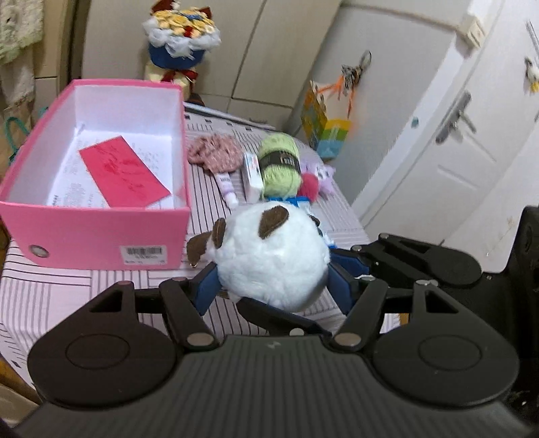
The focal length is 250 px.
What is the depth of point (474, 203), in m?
1.112
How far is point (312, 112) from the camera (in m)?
0.934
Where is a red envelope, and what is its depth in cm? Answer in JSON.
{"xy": [124, 180], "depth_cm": 33.2}
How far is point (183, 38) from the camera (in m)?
0.598
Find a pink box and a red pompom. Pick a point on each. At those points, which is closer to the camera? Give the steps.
Pink box: pixel (60, 221), depth ≈ 16.4 cm
Red pompom: pixel (309, 186), depth ≈ 46.0 cm
Comparison: 16.4 < 46.0
Answer: pink box
